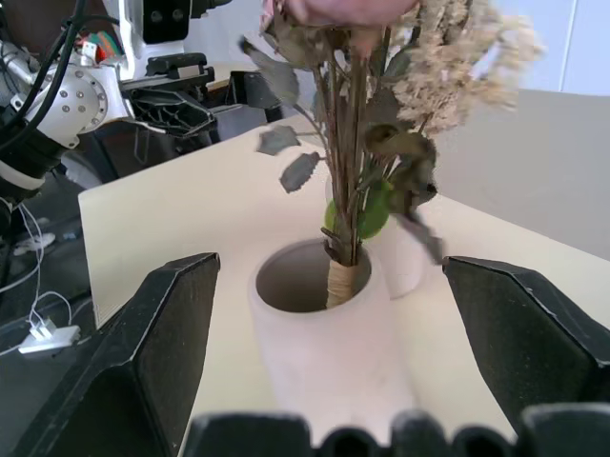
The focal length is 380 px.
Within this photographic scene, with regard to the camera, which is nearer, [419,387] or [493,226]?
[419,387]

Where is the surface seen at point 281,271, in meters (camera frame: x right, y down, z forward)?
(-0.009, 0.022, 0.186)

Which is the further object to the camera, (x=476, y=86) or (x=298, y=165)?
(x=298, y=165)

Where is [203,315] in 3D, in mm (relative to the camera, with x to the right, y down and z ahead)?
(-23, 21, 90)

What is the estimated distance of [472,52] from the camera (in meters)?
0.140

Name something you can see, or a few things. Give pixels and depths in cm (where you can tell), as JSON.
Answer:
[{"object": "rose stems", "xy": [352, 170], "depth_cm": 16.3}, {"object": "cone vase", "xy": [324, 352]}]

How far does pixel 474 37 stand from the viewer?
0.455 ft

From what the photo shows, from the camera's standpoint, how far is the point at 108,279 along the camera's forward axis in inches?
17.38

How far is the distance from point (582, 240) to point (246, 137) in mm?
636

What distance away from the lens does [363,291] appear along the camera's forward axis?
0.491ft

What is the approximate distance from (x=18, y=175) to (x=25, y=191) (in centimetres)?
1.8

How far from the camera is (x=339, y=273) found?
0.186m

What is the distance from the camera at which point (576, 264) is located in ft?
1.083

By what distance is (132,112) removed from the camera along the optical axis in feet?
0.999

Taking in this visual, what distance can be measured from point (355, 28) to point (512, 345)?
11.7 cm

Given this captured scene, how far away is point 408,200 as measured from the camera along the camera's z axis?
16.3cm

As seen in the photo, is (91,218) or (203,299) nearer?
(203,299)

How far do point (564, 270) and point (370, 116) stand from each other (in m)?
0.279
